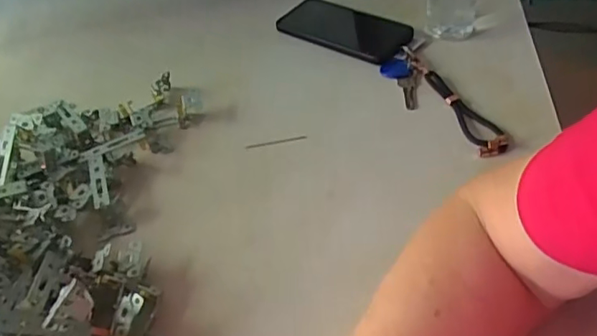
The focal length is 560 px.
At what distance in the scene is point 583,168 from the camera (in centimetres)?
30.5

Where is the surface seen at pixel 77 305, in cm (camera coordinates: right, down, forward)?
(-14.5, 9.0, 37.4)

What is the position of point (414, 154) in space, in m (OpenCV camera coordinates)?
(0.115, -0.014, 0.554)

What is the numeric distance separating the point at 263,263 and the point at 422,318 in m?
0.161

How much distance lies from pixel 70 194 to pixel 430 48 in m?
0.427

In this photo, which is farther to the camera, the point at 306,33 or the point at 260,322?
the point at 306,33

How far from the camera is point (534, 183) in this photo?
13.34 inches

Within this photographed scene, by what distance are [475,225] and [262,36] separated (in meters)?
0.425

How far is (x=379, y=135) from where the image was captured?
57.4 cm

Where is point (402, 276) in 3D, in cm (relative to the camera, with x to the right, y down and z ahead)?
(6.8, 7.1, 36.8)

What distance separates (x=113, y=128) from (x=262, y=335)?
292 mm

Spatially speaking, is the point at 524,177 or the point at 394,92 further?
the point at 394,92

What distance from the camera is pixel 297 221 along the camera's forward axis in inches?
19.67

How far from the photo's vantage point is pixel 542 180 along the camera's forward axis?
0.333m

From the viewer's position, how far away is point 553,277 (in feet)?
1.184

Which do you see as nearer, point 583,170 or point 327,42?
point 583,170

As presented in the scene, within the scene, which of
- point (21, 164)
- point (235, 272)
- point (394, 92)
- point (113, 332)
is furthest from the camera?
point (394, 92)

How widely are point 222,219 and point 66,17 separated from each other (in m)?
0.412

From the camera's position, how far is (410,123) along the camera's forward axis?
58.3 cm

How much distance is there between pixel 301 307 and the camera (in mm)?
430

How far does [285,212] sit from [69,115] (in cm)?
26.9

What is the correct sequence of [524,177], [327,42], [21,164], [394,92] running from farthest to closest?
[327,42] > [394,92] > [21,164] > [524,177]

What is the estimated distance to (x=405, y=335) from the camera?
13.22 inches
